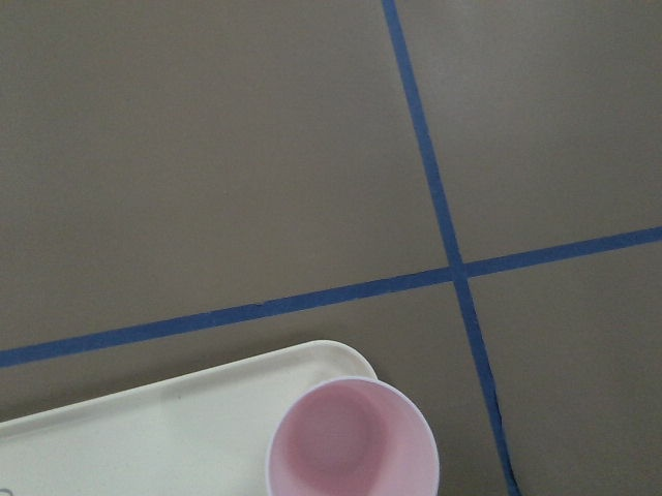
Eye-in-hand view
Operator: camera to point (638, 331) distance pls
1: 32.6 cm
2: 59.6 cm
3: 108.9 cm
4: 199.1 cm
Robot: 1: 32.6 cm
Operator: depth of point (483, 258)
1: 16.1 cm
2: 32.6 cm
Robot: 2: 32.6 cm
Operator: Say the depth of point (36, 50).
1: 32.8 cm
2: 50.9 cm
3: 21.1 cm
Robot: 1: 32.8 cm
